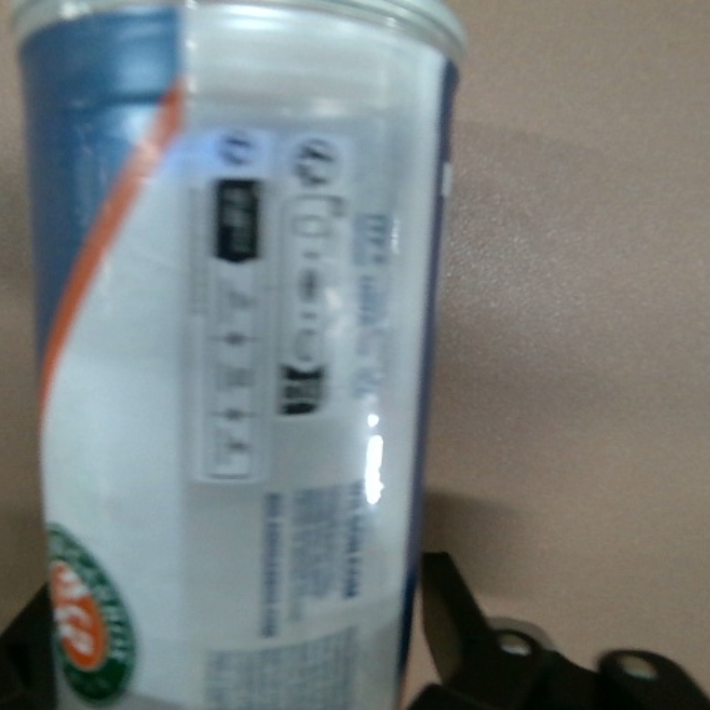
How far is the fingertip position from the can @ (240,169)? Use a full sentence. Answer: The straight-line distance between the gripper tips and the can @ (240,169) is 12.0 centimeters.
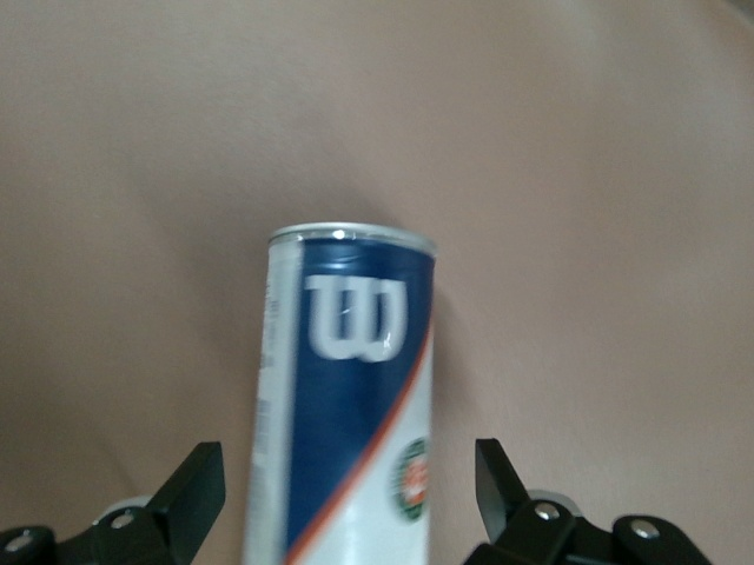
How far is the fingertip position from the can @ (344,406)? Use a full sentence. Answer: The straight-line distance between the gripper tips and the can @ (344,406) is 2.3 centimeters.
